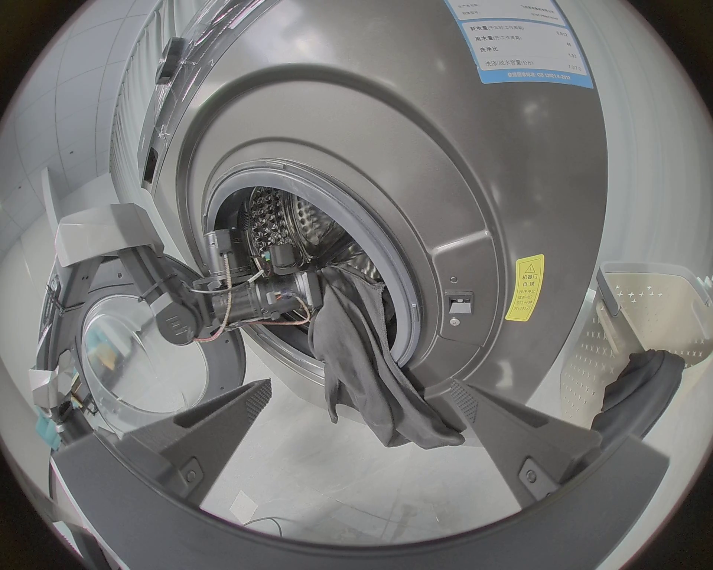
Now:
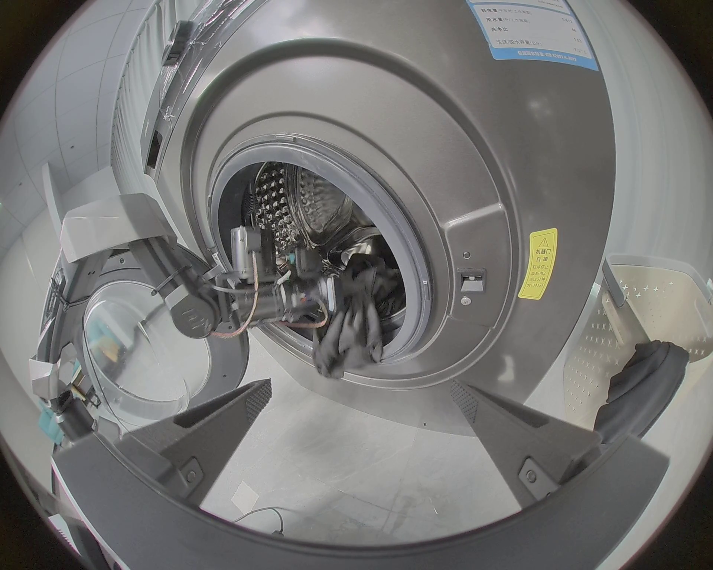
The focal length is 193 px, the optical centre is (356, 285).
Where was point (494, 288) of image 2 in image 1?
[482, 310]
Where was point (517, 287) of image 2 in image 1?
[504, 309]
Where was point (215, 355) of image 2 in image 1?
[212, 367]
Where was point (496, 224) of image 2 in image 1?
[483, 250]
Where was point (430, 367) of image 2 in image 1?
[424, 380]
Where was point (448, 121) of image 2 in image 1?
[434, 149]
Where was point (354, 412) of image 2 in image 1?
[351, 422]
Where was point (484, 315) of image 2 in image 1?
[473, 335]
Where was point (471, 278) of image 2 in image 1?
[459, 301]
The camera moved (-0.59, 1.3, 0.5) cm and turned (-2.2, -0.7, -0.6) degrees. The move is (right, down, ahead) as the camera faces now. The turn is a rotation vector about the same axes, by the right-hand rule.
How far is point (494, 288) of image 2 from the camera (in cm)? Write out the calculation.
Match in image 1: (482, 310)
Lens distortion: too large to triangulate
Depth ~ 12.9 cm
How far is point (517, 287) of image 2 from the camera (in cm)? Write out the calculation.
Match in image 1: (504, 309)
Lens distortion: too large to triangulate
Depth ~ 11.5 cm
